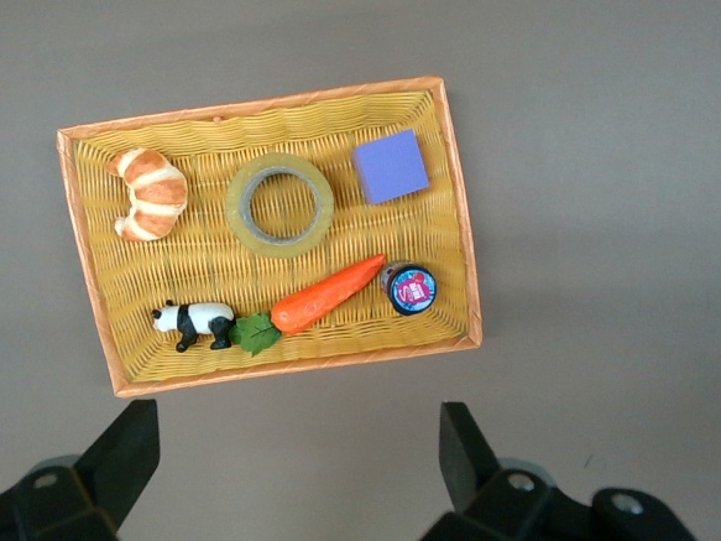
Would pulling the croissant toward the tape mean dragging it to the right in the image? yes
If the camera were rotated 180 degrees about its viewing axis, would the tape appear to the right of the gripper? yes
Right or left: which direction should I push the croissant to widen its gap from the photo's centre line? left
